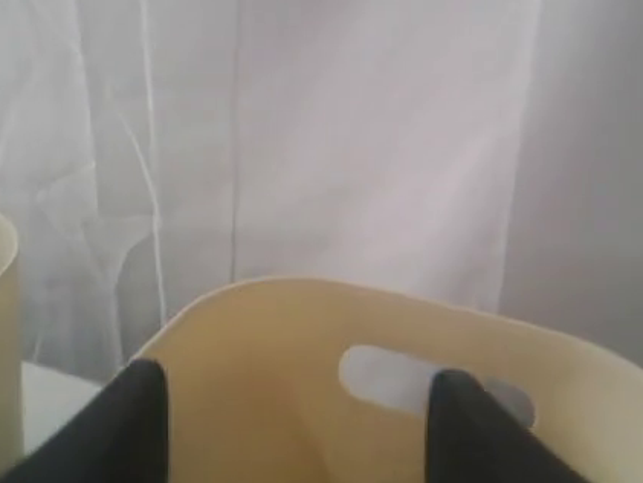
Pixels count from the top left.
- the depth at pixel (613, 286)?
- 38.1 centimetres
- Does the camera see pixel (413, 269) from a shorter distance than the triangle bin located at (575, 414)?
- no
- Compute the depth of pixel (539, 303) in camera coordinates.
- 39.7 centimetres
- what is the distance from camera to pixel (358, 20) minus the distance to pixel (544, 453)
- 26.5 centimetres
